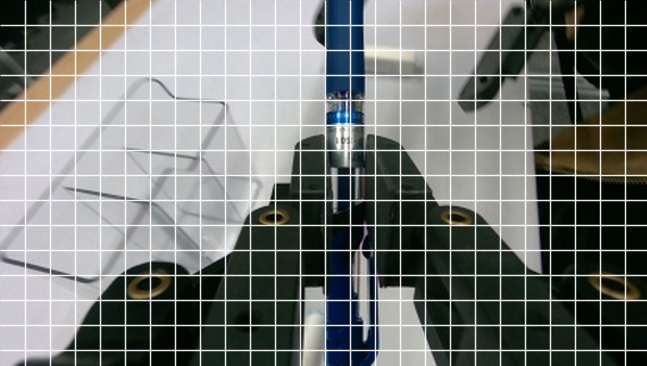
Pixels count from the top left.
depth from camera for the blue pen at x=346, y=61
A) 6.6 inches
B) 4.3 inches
B) 4.3 inches

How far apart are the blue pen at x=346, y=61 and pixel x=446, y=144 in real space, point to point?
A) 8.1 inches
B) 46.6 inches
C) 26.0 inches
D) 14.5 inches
A) 8.1 inches

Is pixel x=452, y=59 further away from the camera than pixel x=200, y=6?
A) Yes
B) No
B) No

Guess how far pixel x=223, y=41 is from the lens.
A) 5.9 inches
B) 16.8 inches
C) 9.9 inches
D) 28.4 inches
B) 16.8 inches

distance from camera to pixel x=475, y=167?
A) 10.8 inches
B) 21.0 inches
A) 10.8 inches

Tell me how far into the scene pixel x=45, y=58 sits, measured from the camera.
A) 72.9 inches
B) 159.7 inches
A) 72.9 inches

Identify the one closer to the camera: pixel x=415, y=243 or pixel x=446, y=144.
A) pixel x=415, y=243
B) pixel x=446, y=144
A) pixel x=415, y=243

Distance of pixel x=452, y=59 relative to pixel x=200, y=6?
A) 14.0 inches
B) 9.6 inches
A) 14.0 inches

